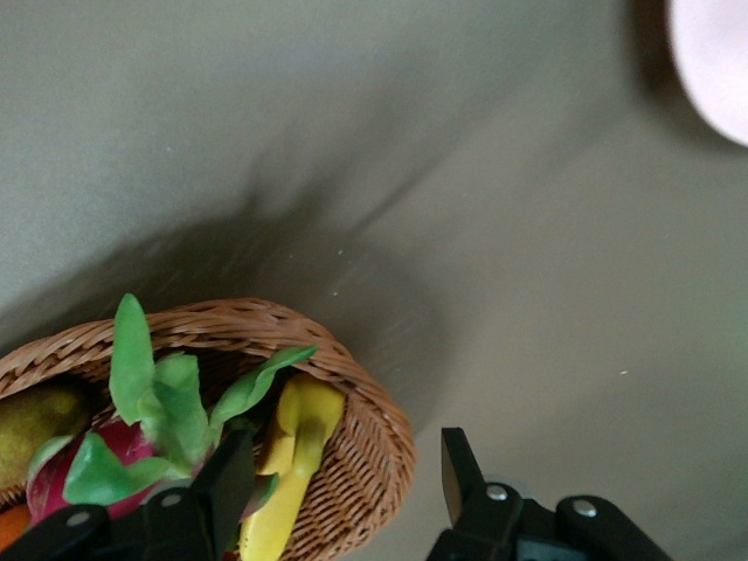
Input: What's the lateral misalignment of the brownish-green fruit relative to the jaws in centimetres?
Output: left: 17.8
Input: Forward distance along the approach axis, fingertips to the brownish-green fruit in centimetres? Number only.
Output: 9.0
